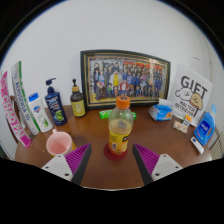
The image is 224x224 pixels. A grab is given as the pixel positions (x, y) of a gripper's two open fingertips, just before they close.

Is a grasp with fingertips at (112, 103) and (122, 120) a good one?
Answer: Yes

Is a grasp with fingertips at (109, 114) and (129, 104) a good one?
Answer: Yes

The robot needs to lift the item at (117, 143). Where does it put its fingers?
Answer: [[106, 109], [138, 109]]

